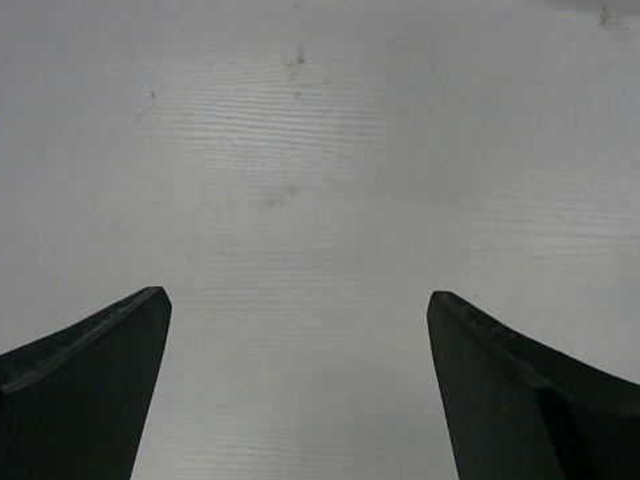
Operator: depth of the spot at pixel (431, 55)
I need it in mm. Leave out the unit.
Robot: 321
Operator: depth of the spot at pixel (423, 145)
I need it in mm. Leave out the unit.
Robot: 319
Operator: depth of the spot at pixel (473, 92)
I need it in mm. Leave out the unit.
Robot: 319
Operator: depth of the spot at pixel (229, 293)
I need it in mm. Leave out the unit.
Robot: 320
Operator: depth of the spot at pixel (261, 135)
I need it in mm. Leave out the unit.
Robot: 322
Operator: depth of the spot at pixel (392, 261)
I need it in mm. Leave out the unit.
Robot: 318
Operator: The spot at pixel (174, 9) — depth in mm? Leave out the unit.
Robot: 325
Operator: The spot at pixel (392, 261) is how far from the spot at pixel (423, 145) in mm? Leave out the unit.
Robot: 74
